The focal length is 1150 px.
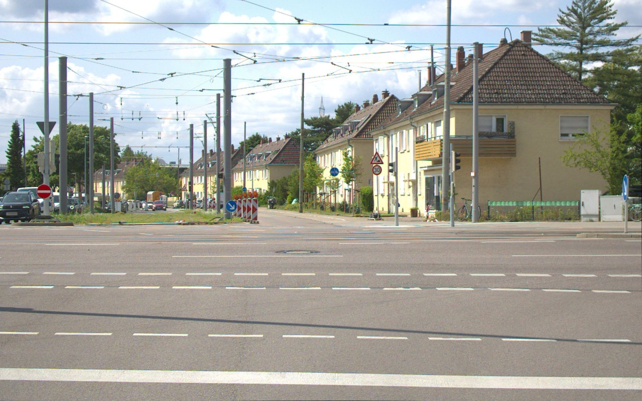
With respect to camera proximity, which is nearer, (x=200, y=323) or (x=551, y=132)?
(x=200, y=323)

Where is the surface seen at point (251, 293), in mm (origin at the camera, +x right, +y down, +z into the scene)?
(-862, 1234, 14578)

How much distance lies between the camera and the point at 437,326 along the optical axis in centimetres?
1194

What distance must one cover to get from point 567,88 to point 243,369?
5719 cm

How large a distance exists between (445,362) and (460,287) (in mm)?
5924

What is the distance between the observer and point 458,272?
17.7 metres

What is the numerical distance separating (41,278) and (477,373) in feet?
28.2

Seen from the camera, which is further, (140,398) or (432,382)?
(432,382)

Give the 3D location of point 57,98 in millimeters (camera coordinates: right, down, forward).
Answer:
(-11269, -4204, 49294)

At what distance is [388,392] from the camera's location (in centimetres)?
838

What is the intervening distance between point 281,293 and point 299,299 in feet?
1.83

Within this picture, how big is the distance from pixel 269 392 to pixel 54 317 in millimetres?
4588

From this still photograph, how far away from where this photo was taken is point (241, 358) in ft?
32.0

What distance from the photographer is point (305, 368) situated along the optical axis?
932 cm

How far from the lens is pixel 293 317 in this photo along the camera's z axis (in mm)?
12262

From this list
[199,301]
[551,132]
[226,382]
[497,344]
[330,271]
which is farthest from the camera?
[551,132]

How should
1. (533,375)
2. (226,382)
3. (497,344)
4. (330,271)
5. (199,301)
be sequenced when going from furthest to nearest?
(330,271), (199,301), (497,344), (533,375), (226,382)

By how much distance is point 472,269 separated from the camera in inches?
712

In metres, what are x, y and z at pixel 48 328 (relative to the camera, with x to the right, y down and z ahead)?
(-2.68, 1.31, 11.39)

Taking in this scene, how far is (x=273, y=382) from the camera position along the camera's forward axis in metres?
8.69

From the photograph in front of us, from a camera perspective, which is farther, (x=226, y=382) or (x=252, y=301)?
(x=252, y=301)

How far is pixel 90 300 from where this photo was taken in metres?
13.8

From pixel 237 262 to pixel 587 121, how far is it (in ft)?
158
